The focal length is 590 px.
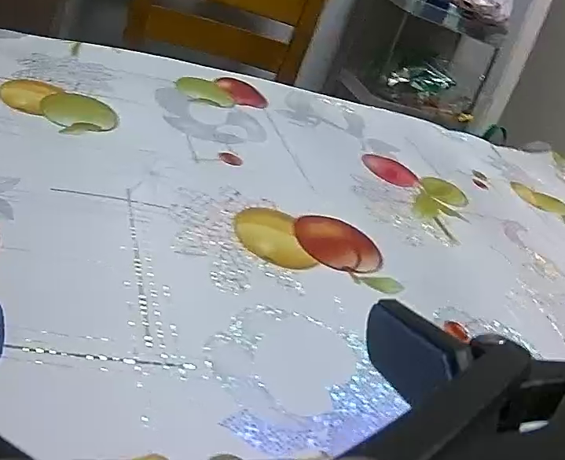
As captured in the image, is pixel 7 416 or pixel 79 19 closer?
pixel 7 416

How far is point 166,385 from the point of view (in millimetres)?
226

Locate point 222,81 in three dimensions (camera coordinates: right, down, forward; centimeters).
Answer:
(-5.4, -13.8, 52.9)

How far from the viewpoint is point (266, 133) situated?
468 millimetres

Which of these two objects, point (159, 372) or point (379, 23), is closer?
point (159, 372)

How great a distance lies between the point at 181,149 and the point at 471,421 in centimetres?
33.7

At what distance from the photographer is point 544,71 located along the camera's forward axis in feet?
8.165

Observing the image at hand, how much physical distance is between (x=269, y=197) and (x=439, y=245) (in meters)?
0.134

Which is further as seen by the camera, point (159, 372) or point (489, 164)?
point (489, 164)

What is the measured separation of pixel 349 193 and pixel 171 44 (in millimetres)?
904

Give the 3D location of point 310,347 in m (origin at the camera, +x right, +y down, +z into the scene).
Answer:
(0.015, 0.057, 0.279)

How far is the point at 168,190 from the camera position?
13.53 inches

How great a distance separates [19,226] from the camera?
26.4 centimetres

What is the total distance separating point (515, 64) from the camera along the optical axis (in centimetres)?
170.2

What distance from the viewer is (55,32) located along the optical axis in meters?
0.918

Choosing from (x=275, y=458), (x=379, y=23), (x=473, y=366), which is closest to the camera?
(x=473, y=366)

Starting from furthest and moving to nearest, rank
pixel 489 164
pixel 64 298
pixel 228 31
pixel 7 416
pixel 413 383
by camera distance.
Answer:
pixel 228 31, pixel 489 164, pixel 64 298, pixel 7 416, pixel 413 383

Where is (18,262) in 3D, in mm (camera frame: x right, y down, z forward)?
(-118, 17, 245)

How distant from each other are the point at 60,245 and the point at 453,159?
0.447m

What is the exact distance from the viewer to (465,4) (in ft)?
4.072

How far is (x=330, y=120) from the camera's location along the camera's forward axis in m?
0.547

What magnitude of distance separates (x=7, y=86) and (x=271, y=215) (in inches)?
8.17

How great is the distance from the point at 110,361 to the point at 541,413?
0.577ft
